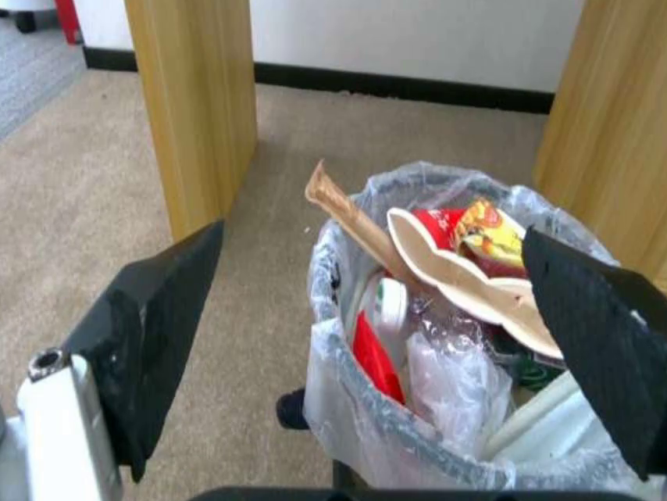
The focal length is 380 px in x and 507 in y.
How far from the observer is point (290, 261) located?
66.4 centimetres

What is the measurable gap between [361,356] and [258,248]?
1.440ft

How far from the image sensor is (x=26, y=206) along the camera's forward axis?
73.6cm

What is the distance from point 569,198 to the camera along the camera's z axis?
714mm

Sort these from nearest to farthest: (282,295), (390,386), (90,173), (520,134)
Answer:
1. (390,386)
2. (282,295)
3. (90,173)
4. (520,134)

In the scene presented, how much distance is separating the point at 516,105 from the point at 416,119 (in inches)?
11.84

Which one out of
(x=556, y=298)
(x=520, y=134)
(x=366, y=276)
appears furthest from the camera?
(x=520, y=134)

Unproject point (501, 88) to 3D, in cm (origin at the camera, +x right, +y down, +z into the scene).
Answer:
(46.7, -33.5, 103.5)

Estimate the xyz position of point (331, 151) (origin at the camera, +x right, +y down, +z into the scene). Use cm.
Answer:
(-0.3, -17.3, 88.5)

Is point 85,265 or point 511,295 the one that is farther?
point 85,265

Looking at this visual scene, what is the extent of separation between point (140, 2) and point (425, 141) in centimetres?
66.6

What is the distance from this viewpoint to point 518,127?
0.981 metres

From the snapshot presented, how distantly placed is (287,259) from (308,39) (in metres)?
0.578

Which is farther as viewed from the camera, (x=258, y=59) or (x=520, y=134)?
(x=258, y=59)

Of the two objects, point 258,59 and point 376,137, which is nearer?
point 376,137

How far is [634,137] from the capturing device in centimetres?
55.0

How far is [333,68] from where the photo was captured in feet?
3.500

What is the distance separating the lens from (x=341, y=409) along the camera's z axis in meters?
0.254

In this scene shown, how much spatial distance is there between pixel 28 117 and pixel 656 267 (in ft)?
4.268

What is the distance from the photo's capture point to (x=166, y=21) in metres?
0.468

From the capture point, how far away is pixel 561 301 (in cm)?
10.0

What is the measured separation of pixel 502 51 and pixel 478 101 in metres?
0.112

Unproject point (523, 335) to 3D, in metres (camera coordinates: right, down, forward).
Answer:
(0.134, 0.045, 0.265)
